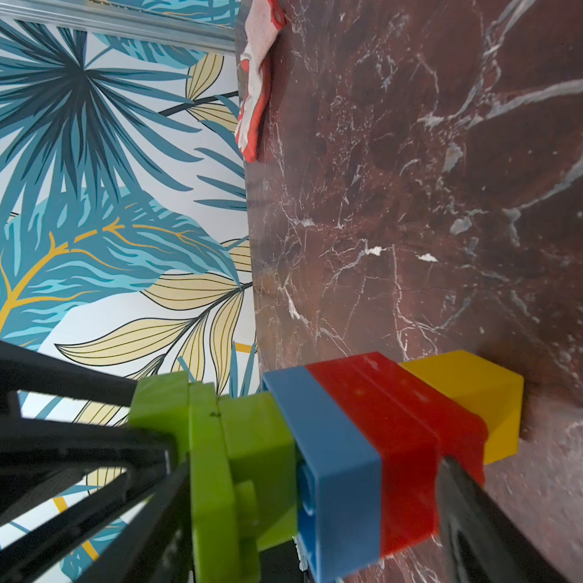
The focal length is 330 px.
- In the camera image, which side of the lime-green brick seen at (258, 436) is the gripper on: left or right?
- right
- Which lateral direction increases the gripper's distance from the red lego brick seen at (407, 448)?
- left
